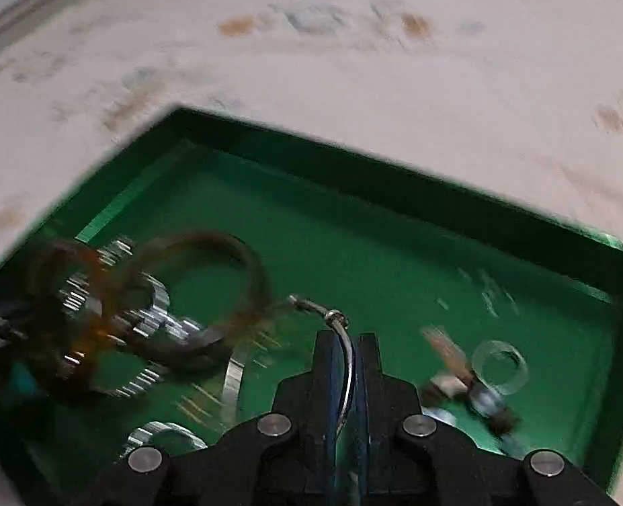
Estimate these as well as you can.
Q: What's the camera's distance to point x=429, y=1, in inches? Roughly is fine. Answer in a sentence.
A: I'd estimate 16 inches.
Q: Which object lies further away from the lens, point x=601, y=259 or point x=361, y=2? Answer in a sentence.
A: Point x=361, y=2 is farther.
Q: Depth estimate for point x=595, y=408, please. I need it in inches. Roughly is fine. Tell me briefly.
A: Somewhere near 5 inches.
Q: Is the camera closer to point x=61, y=149 than to point x=199, y=349?
A: no
Q: So how far away from us is point x=94, y=35 in this picture, in inches? Roughly is fine. Tell me briefly.
A: Close to 24 inches.
Q: If I drew a straight line from point x=361, y=2 to point x=61, y=149, how long would it be, in inches? Roughly is fine. Tell me briefly.
A: Straight line: 15 inches.
